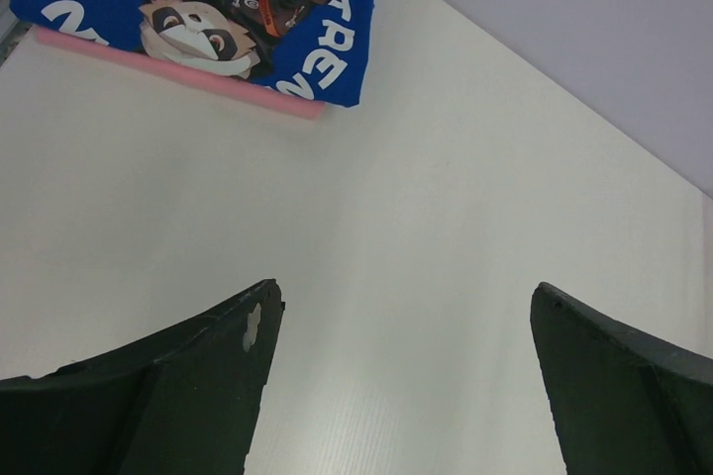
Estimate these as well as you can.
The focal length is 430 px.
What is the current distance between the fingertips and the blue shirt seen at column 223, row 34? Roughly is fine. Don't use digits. two hundred seventy-six millimetres
